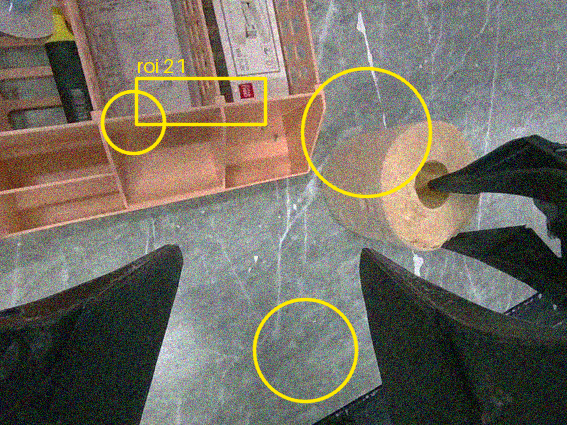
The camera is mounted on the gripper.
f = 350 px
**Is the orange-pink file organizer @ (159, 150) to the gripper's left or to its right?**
left

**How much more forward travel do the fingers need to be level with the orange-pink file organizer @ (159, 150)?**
5.7 inches

